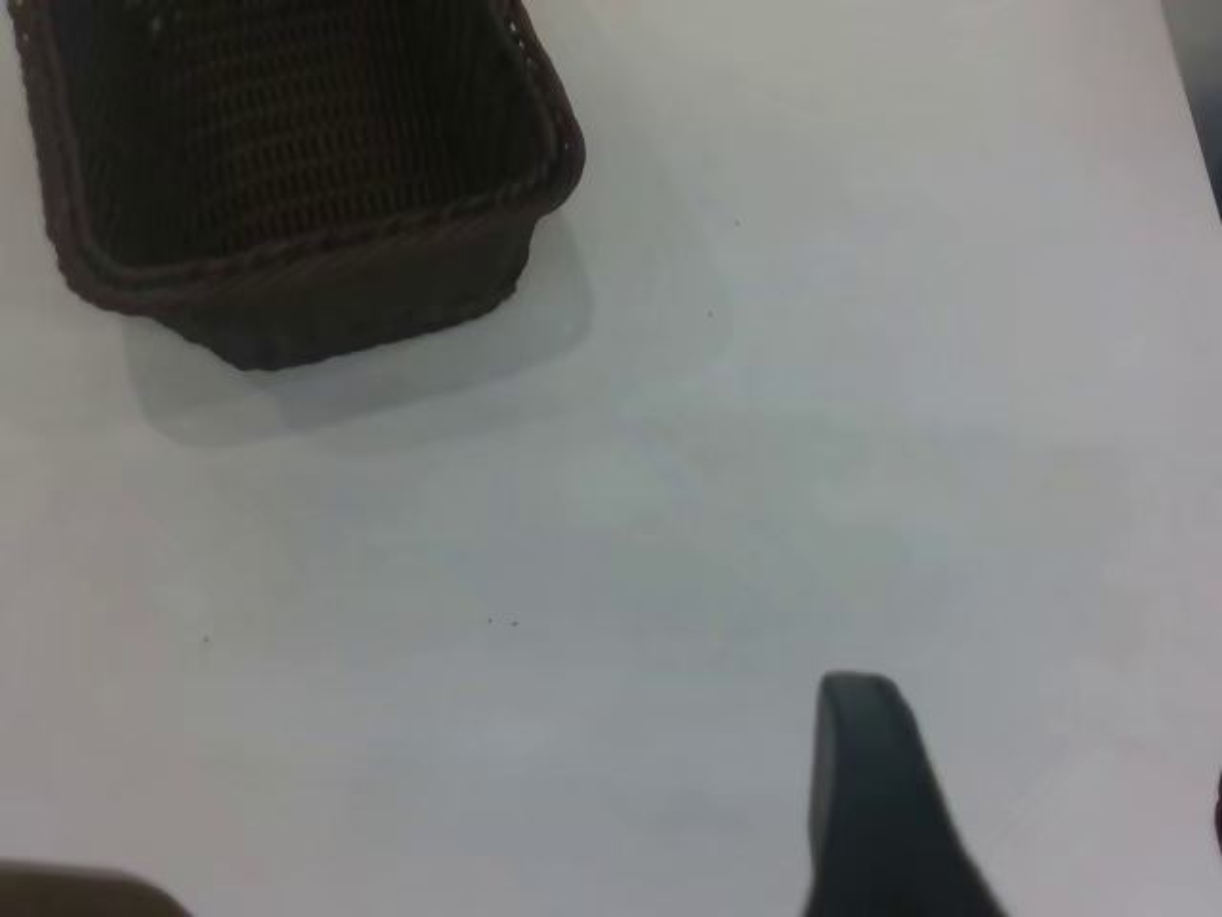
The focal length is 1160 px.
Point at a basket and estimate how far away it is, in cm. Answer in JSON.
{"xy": [289, 191], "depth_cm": 54.2}
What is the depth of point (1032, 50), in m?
0.631
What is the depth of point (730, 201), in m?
0.571
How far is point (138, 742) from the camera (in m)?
0.429
